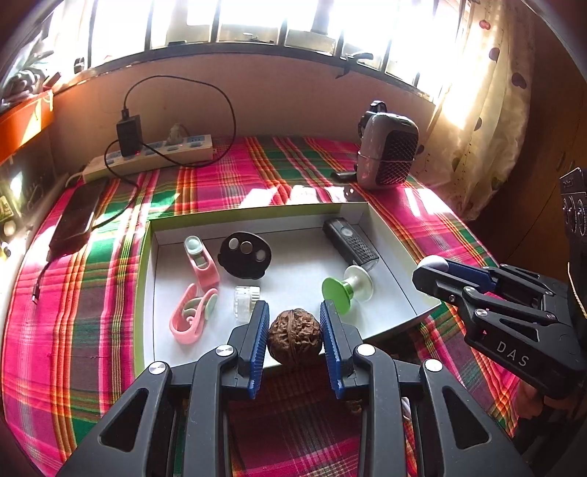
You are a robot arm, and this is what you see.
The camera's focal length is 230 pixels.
1. What's the z-distance of the surface at (111,261) from the camera?
Approx. 7.1 inches
2. Depth reading at the surface at (284,123)?
Approx. 18.3 inches
3. What is the distance between the surface at (131,155) and the surface at (242,441), measured point to point?
Approx. 16.8 inches
4. how much further is the surface at (131,155) than the surface at (308,390) from the cam
Approx. 6.1 inches
5. how far away is the surface at (223,177) from the camera in this shot
Approx. 12.3 inches
